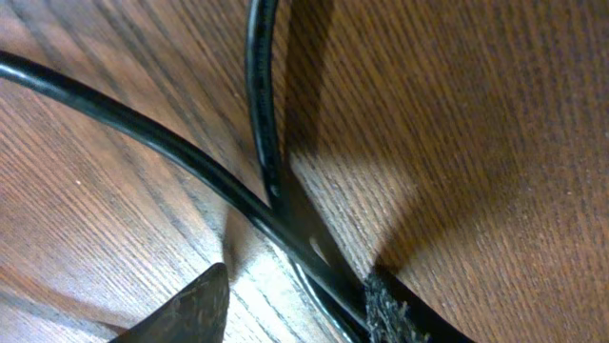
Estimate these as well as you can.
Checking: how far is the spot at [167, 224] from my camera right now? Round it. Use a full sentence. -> The spot at [167, 224] has a depth from the camera of 10 centimetres.
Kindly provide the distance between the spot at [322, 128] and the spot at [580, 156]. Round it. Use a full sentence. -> distance from the spot at [322, 128] to the spot at [580, 156] is roughly 7 centimetres
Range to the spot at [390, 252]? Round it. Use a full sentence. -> The z-distance from the camera to the spot at [390, 252] is 10 centimetres.
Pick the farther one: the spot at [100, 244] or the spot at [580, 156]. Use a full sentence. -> Given the spot at [100, 244] and the spot at [580, 156], the farther one from the lens is the spot at [100, 244].
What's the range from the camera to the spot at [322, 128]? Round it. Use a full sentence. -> The spot at [322, 128] is at a depth of 8 centimetres.
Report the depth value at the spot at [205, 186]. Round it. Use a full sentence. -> Looking through the camera, the spot at [205, 186] is about 9 centimetres away.
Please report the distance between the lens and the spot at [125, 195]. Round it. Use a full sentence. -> The spot at [125, 195] has a depth from the camera of 9 centimetres.
